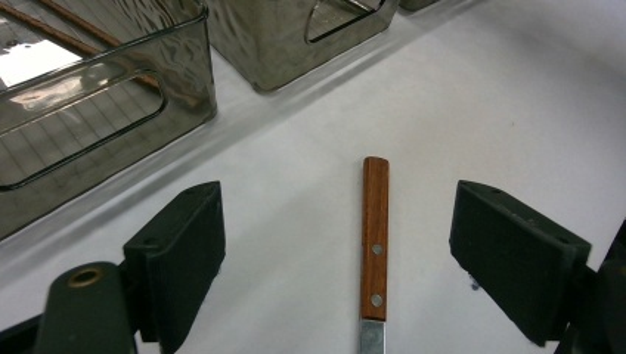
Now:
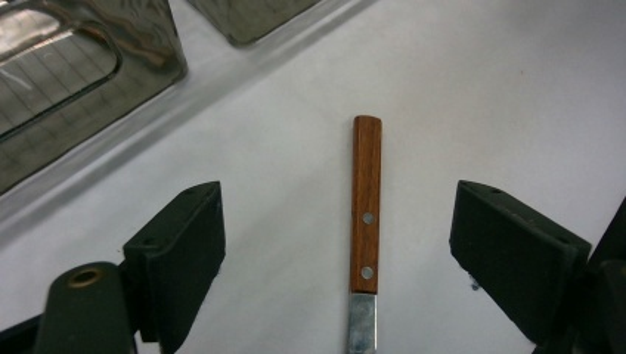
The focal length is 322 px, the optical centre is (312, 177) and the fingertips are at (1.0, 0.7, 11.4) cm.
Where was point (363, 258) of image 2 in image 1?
[373, 286]
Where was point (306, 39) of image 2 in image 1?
[321, 89]
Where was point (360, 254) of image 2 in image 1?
[370, 282]
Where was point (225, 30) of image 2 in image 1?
[251, 79]
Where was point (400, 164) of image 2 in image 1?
[406, 202]
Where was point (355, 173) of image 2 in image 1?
[365, 208]
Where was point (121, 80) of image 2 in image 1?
[160, 119]
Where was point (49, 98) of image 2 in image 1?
[97, 132]
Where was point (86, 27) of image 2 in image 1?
[142, 75]
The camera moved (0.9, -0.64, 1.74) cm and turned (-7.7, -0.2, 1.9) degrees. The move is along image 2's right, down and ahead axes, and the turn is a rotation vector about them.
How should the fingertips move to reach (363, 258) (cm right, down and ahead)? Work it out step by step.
In image 1: (373, 286)
Lens distortion: small
With the camera's turn undone = (373, 286) rotated by (7.7, 0.2, -1.9) degrees = (375, 238)
Shift in y = 238 - 258 = -20 px
Pixels from centre = 238 - 177 = 61 px
Depth = (focal length * move down - pixels from centre * move ahead) / shift = (322 * (-0.64) - 61 * 1.74) / (-20) = (-206.08 - 106.14) / (-20) = -312.22 / (-20) = 15.6 cm
Right of the camera = (x - centre x) * depth / focal length = (363 - 312) * 15.6 / 322 = 2.5 cm
Down from the camera = (y - centre y) * depth / focal length = (258 - 177) * 15.6 / 322 = 3.9 cm
From the fingertips = (right, down, depth) - fingertips = (2.5, 3.9, 15.6) - (1.0, 0.7, 11.4) = (1.5, 3.2, 4.2) cm
If I closed now, would that point be between the fingertips? no
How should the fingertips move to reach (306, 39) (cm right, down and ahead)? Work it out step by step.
In image 1: (321, 89)
Lens distortion: small
With the camera's turn undone = (321, 89) rotated by (7.7, 0.2, -1.9) degrees = (319, 40)
Shift in x = 319 - 306 = 13 px
Pixels from centre = 319 - 312 = 7 px
Depth = (focal length * move right - pixels from centre * move ahead) / shift = (322 * 0.9 - 7 * 1.74) / 13 = (289.8 - 12.18) / 13 = 277.62 / 13 = 21.4 cm
Right of the camera = (x - centre x) * depth / focal length = (306 - 312) * 21.4 / 322 = -0.4 cm
Down from the camera = (y - centre y) * depth / focal length = (39 - 177) * 21.4 / 322 = -9.2 cm
From the fingertips = (right, down, depth) - fingertips = (-0.4, -9.2, 21.4) - (1.0, 0.7, 11.4) = (-1.4, -9.9, 10.0) cm
If I closed now, would that point be between the fingertips? no
